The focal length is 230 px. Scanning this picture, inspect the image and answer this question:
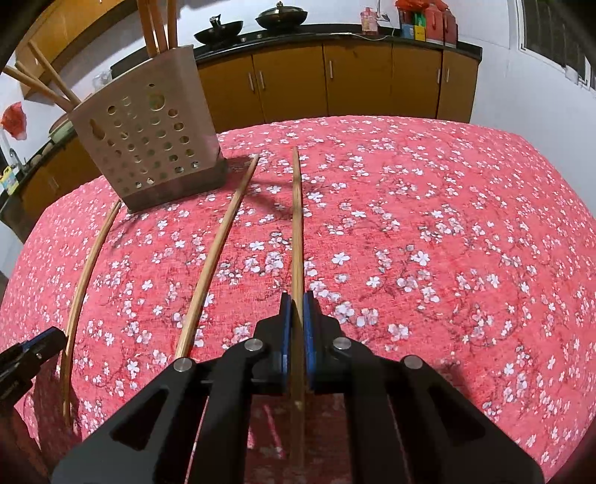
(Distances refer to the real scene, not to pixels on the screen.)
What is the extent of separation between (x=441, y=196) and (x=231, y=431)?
0.711ft

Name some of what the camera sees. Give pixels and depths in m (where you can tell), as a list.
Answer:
- beige perforated holder (148, 130): 0.152 m
- single chopstick (297, 223): 0.168 m
- dark counter (335, 33)
- loose chopstick (216, 253): 0.159 m

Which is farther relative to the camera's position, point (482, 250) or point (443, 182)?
point (443, 182)

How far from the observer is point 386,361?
0.071 metres

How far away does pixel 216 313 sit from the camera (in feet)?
0.430

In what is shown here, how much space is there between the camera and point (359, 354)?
0.237 ft

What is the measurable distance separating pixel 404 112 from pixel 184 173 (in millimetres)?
1508

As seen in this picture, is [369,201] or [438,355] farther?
[369,201]

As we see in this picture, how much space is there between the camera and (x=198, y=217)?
191mm

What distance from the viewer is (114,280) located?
0.154 metres

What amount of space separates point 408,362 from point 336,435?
0.058 meters

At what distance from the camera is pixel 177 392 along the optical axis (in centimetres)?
5.1

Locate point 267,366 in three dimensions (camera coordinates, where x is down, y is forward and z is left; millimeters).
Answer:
(43, 71, 10)

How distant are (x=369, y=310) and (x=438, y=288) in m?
0.049

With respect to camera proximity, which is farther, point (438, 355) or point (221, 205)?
point (221, 205)

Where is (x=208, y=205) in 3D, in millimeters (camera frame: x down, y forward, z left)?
(-33, 199, 82)

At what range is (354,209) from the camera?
0.573ft

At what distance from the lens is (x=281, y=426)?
0.087 metres
